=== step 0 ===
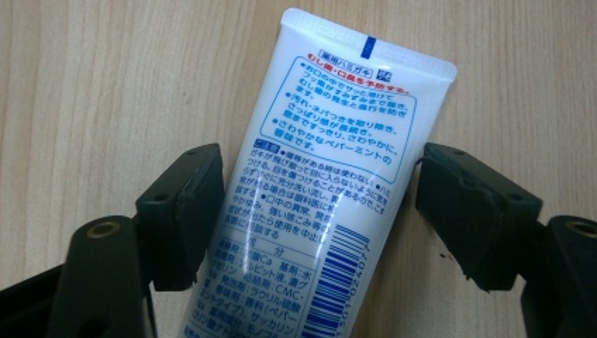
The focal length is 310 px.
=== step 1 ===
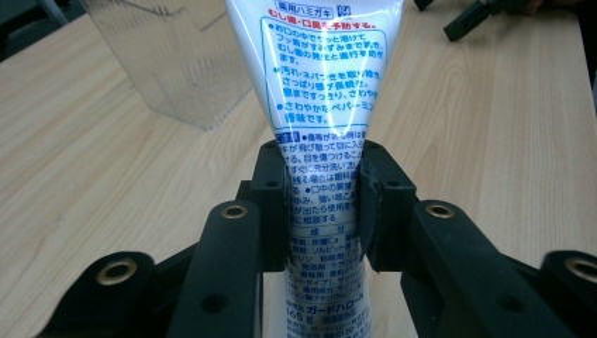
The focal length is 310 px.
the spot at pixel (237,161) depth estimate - 0.244 m
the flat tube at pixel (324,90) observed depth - 0.091 m
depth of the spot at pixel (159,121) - 0.275 m
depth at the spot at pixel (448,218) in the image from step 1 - 0.073 m
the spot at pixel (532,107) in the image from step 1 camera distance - 0.271 m
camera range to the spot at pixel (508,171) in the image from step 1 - 0.230 m
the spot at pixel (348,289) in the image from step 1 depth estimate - 0.100 m
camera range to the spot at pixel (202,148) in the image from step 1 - 0.253 m
